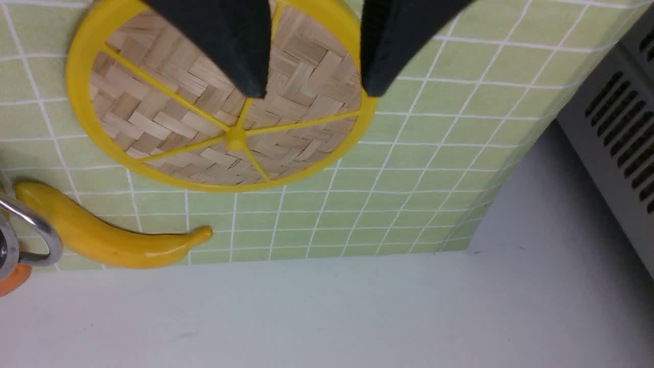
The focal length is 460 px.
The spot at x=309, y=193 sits 474 mm from the camera.
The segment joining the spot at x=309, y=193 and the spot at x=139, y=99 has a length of 205 mm.
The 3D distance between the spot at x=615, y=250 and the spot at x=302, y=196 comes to 540 mm.
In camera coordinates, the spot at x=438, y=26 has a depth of 81 mm.
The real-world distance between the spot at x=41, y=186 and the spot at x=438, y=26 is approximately 413 mm.
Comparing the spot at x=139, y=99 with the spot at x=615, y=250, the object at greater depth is the spot at x=615, y=250.
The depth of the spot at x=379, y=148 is 436 mm.
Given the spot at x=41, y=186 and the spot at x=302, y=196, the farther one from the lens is the spot at x=302, y=196.
